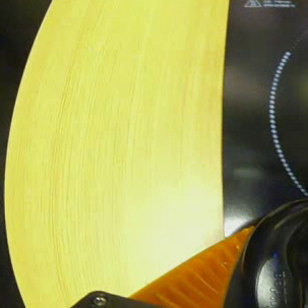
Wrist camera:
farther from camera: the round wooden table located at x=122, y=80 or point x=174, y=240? The round wooden table located at x=122, y=80.
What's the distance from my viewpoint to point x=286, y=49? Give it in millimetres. 222 mm.
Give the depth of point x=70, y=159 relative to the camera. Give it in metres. 0.309 m.
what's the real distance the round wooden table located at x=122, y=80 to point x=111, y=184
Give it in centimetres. 10.6 cm.
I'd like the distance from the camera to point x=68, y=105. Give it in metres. 0.320 m.
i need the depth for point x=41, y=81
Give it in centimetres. 34.0 cm.
